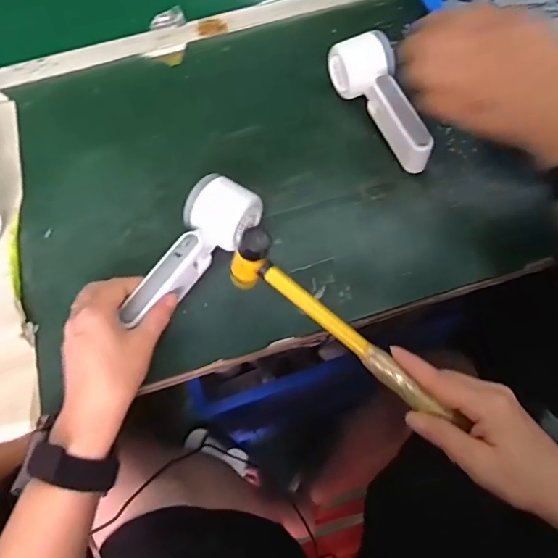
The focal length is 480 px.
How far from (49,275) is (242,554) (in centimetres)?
37.8

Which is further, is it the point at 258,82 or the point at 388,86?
the point at 258,82

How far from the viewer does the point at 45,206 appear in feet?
1.65

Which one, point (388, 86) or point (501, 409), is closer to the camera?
point (501, 409)

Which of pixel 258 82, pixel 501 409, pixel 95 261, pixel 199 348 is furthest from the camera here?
pixel 258 82

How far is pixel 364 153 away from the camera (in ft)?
1.69

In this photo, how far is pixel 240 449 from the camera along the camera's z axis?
1.03m

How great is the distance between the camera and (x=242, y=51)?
1.917 feet

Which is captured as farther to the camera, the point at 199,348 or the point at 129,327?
the point at 199,348

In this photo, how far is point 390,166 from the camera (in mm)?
501

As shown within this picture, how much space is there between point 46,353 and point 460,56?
1.469 feet

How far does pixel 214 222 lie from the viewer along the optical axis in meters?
0.45

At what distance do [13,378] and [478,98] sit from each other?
0.47 metres

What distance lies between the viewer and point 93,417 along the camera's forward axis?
1.122 feet

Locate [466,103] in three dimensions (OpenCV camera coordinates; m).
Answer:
(0.164, -0.154, 0.421)

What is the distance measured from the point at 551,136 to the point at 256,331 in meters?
0.29

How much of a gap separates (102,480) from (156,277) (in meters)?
0.16

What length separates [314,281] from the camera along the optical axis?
17.91 inches

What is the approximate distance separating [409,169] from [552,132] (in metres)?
0.14

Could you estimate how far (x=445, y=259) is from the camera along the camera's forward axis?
0.47m

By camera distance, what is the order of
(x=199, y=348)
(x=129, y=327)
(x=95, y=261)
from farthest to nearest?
(x=95, y=261), (x=199, y=348), (x=129, y=327)

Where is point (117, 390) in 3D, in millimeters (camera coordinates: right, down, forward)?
(-118, 81, 353)

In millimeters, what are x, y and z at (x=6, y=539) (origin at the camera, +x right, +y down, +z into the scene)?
(-180, 172, 318)
